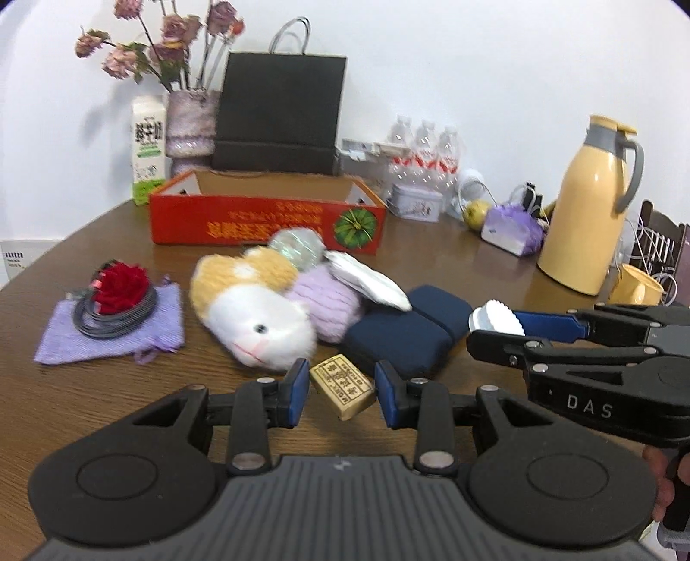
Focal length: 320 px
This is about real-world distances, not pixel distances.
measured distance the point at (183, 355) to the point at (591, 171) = 60.6 cm
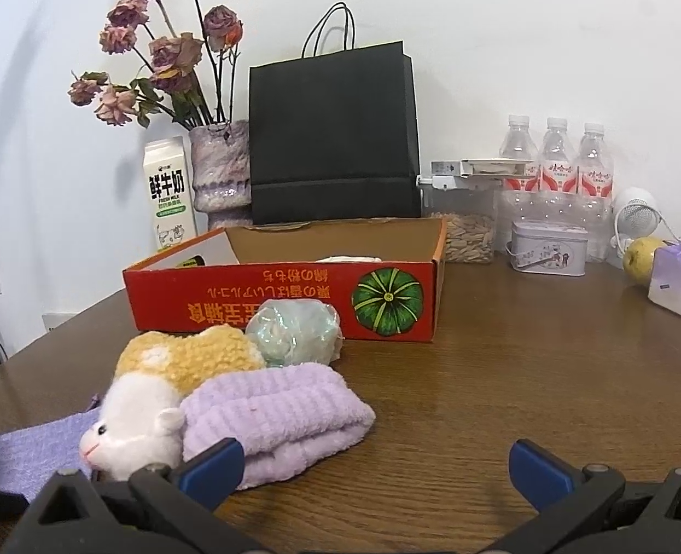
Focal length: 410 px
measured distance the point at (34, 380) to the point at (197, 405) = 29.4 cm
